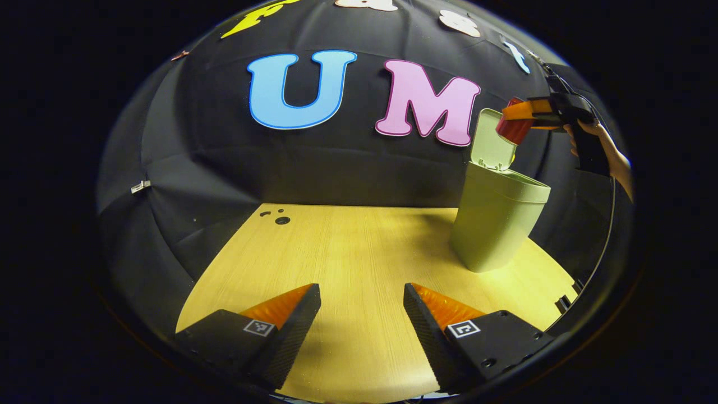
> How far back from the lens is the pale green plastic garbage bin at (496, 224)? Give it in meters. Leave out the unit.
0.316
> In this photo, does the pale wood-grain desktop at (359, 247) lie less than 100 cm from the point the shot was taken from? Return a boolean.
True
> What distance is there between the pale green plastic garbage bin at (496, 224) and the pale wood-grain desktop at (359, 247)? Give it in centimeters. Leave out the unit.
36.7
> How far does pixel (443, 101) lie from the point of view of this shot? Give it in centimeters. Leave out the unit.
45.0
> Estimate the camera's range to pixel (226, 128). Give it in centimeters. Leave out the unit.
43.5
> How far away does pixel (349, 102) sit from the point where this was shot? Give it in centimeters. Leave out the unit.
45.9
